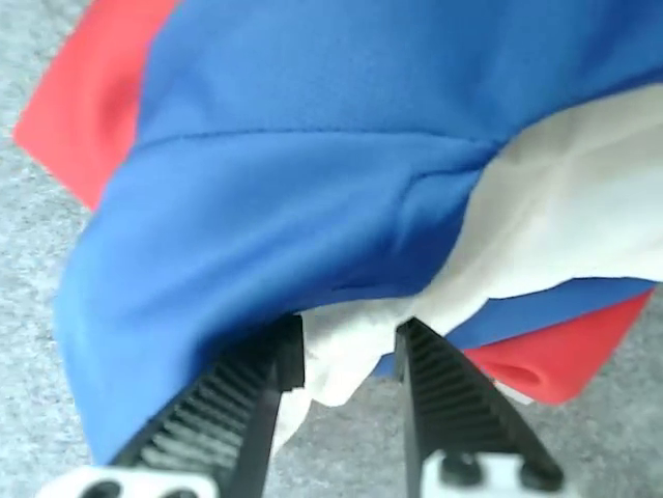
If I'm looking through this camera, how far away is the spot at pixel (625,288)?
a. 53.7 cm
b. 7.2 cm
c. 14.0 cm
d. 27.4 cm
c
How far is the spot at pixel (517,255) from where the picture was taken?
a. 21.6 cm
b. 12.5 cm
b
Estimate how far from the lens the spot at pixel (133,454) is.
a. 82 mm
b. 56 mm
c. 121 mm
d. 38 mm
a
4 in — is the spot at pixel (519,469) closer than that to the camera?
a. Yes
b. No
a
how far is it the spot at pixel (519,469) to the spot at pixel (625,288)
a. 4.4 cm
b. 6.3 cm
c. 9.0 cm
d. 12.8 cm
c
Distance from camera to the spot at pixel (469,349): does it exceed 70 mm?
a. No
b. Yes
b
